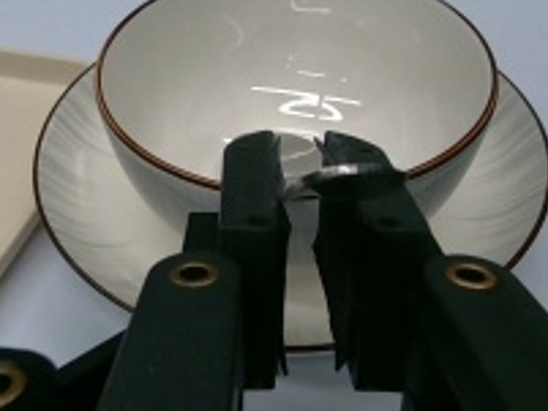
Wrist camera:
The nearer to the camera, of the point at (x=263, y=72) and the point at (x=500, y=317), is the point at (x=500, y=317).
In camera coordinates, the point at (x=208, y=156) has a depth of 24 cm.
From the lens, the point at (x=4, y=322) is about 21 cm away.
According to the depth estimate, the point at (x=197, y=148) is 24 cm from the camera.
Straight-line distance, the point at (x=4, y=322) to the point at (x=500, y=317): 19 cm.
